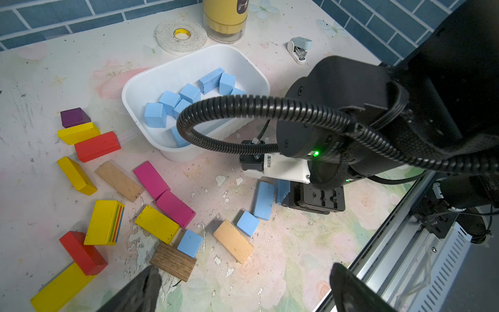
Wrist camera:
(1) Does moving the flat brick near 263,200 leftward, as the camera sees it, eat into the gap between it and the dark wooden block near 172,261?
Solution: yes
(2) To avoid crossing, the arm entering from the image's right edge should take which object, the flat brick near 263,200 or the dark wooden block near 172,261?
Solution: the flat brick
